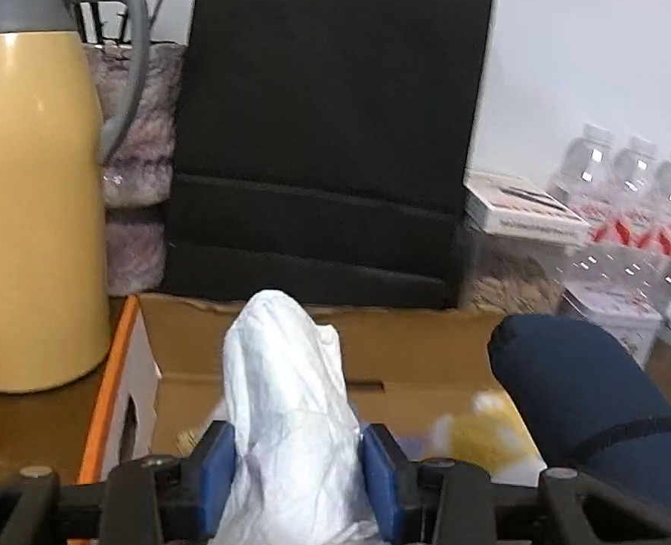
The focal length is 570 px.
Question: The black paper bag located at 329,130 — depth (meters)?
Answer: 0.466

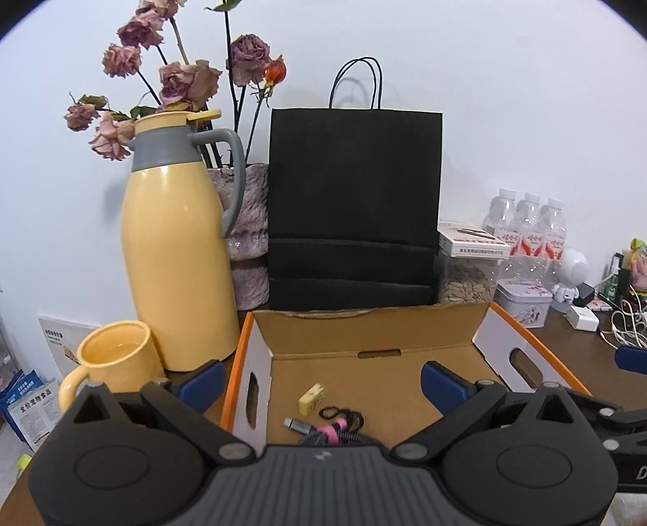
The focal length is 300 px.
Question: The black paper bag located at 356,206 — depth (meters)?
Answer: 0.423

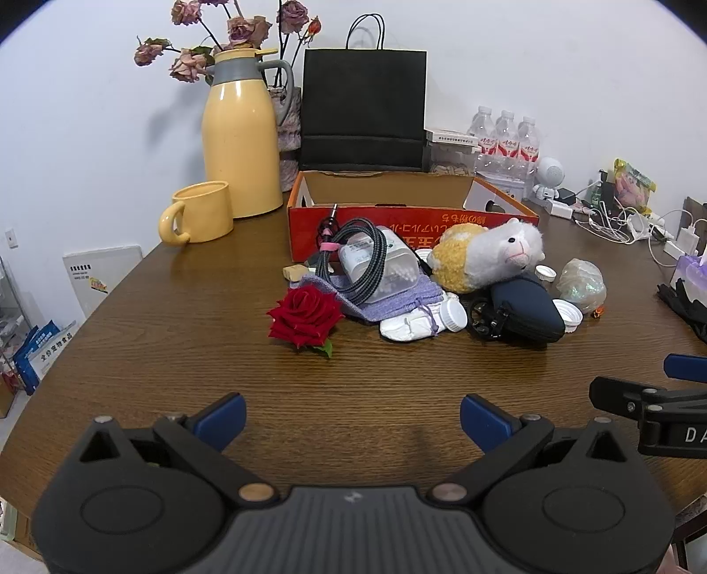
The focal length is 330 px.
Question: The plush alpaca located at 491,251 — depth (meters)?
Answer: 0.285

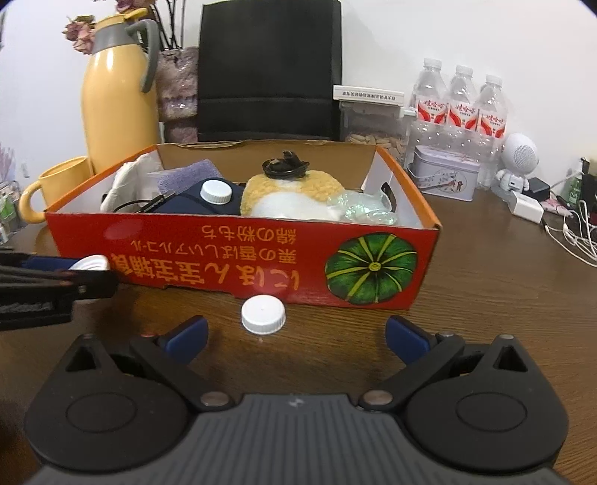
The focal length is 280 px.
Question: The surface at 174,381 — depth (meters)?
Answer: 0.060

